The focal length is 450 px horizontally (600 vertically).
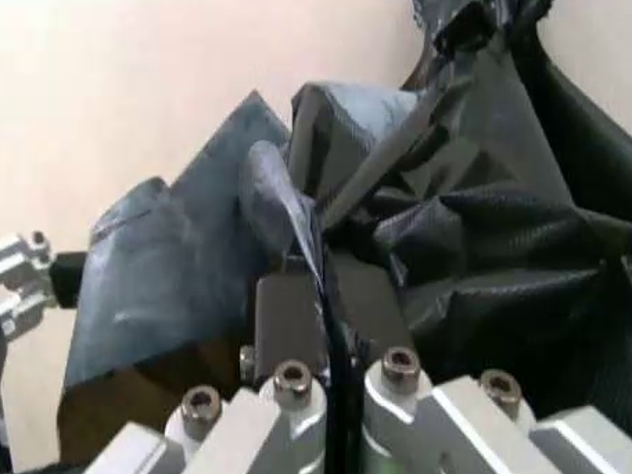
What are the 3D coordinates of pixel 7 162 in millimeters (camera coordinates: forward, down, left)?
(499, -67, 369)

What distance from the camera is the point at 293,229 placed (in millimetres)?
126

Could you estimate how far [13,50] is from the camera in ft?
1.55

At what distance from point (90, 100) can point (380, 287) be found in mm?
420

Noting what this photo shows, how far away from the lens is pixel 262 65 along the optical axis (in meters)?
0.36

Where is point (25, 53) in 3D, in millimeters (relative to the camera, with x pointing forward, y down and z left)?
(464, -153, 320)

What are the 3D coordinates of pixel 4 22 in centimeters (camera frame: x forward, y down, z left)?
(47.1, -18.2, 35.0)

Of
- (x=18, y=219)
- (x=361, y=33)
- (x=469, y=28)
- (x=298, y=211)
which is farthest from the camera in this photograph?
(x=18, y=219)

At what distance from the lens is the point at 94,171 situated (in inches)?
17.53

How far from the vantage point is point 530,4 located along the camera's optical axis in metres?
0.23

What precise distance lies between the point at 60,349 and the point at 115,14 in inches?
11.90

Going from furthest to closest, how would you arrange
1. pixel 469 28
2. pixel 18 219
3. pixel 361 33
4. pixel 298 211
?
1. pixel 18 219
2. pixel 361 33
3. pixel 469 28
4. pixel 298 211

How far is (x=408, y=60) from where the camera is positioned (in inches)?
12.42

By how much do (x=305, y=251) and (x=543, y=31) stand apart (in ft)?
0.76

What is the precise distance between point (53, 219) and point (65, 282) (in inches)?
11.56

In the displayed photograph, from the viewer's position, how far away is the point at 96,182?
1.464ft

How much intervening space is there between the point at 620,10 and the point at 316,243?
0.24m

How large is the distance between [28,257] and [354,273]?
0.642 feet

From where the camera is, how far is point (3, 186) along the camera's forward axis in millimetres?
508

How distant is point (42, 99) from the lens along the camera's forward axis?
0.46m

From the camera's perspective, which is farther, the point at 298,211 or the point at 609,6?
the point at 609,6

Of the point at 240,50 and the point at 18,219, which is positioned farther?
the point at 18,219
